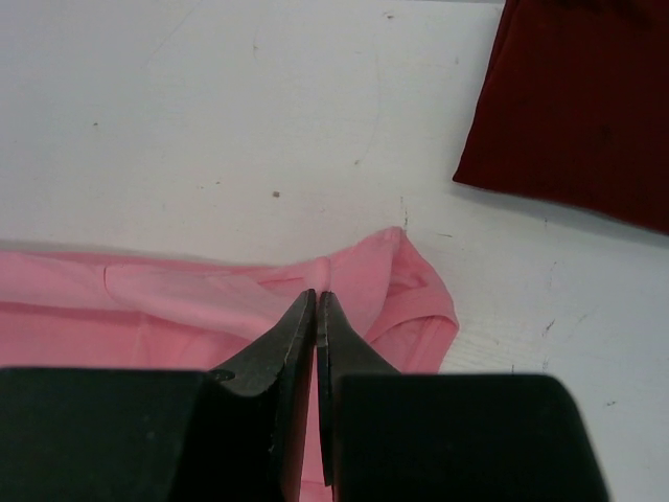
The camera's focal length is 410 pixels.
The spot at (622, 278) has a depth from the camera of 29.0 centimetres.
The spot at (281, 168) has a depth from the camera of 35.6 centimetres.
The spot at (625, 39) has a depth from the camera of 27.2 centimetres.
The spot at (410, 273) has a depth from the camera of 30.3 centimetres.
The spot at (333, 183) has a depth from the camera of 34.5 centimetres.
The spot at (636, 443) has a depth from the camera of 26.0 centimetres.
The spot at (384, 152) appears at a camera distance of 34.7 centimetres.
